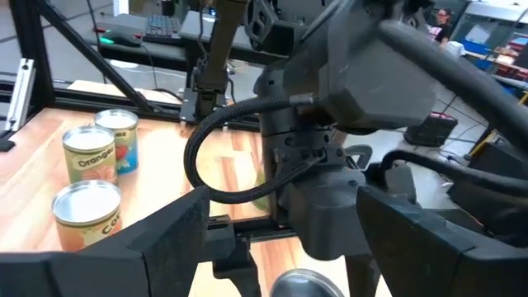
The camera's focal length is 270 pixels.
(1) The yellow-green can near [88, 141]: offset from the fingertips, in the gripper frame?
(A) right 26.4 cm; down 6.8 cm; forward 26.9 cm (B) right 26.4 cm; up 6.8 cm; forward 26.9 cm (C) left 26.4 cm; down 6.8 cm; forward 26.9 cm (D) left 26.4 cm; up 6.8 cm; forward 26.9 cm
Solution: C
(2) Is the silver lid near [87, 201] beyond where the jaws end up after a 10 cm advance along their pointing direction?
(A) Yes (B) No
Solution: A
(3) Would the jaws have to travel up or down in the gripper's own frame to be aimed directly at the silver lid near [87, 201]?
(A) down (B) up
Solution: A
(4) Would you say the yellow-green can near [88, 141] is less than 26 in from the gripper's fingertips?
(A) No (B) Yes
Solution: B
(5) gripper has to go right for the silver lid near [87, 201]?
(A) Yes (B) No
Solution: B
